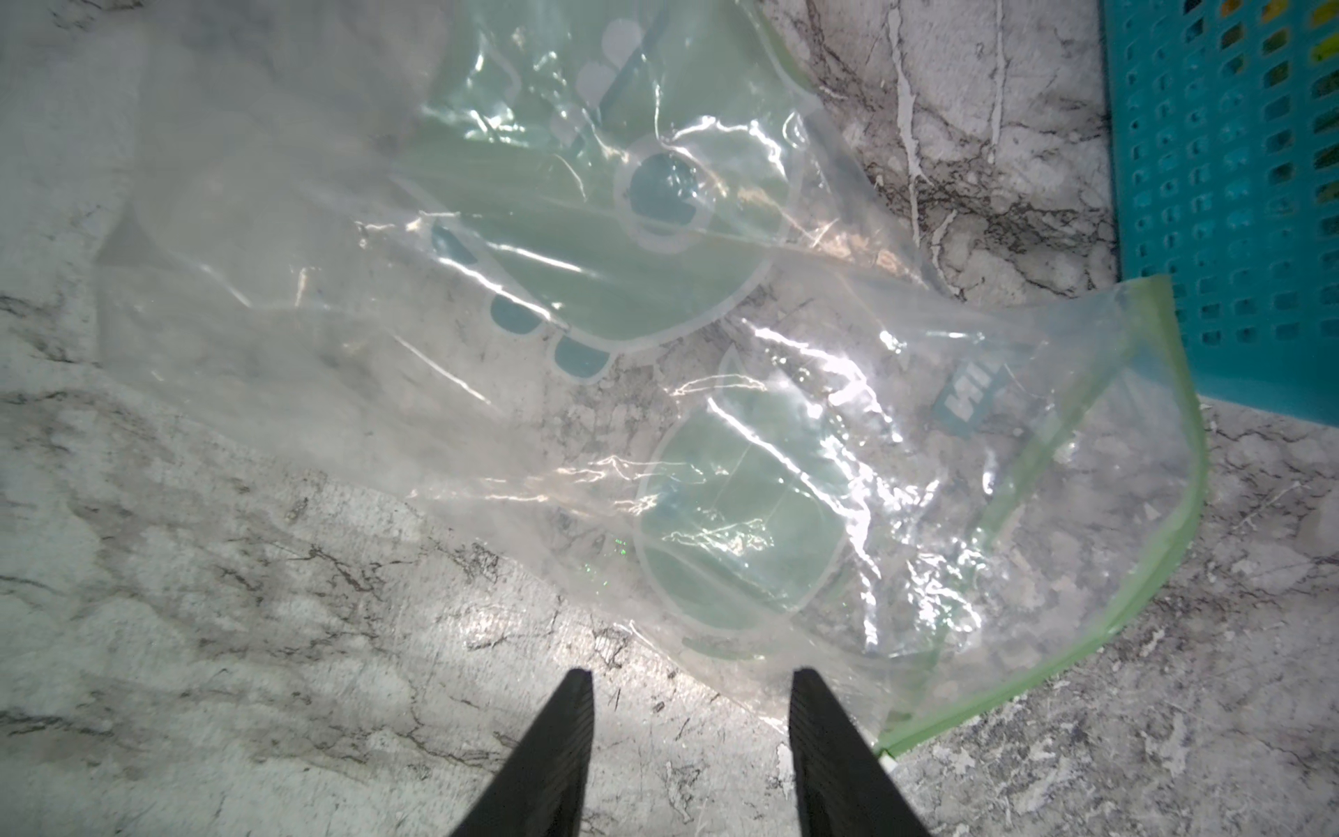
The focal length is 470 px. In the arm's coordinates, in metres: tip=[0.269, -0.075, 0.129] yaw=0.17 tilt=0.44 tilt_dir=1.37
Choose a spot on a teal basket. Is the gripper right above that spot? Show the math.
Teal basket: at (1220, 71)
Going straight down, the gripper lands at: (639, 527)
Offset right in the picture ≈ 0.239 m
Offset up in the picture ≈ 0.180 m
Picture right, in the arm's axes = (cos(yaw), sin(yaw)) = (cos(0.17), sin(0.17)) = (0.986, 0.169)
Picture up, in the arm's axes = (-sin(yaw), cos(yaw)) = (-0.169, 0.986)
Move = offset right · picture right + offset up · picture up = 0.239 · (0.986, 0.169) + 0.180 · (-0.169, 0.986) = (0.205, 0.218) m
Target = tip + move = (0.269, -0.075) + (0.205, 0.218) = (0.474, 0.143) m
Length of the move = √(0.205² + 0.218²) = 0.299 m
Lined up (within 0.02 m)? 0.299 ≥ 0.02, so no
